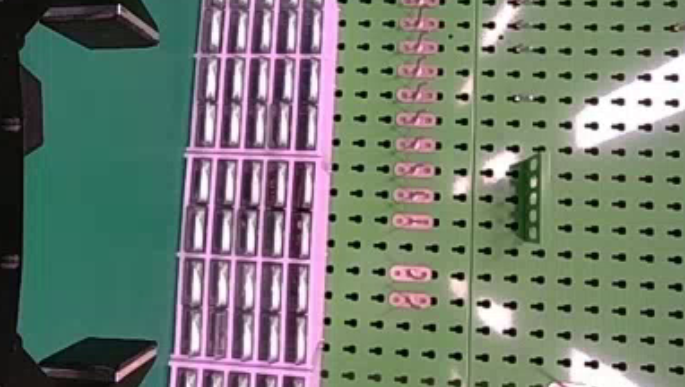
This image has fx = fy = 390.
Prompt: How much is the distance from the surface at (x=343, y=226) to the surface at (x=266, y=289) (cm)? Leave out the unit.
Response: 20.9

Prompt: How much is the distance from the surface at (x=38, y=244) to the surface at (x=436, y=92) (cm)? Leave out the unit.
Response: 66.6

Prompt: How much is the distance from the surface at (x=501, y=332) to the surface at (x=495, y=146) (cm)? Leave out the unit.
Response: 35.3

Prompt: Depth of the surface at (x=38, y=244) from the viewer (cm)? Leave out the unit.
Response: 36.8

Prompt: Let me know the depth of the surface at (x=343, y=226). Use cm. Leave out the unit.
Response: 75.5

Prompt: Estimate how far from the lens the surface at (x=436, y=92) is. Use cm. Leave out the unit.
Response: 76.3

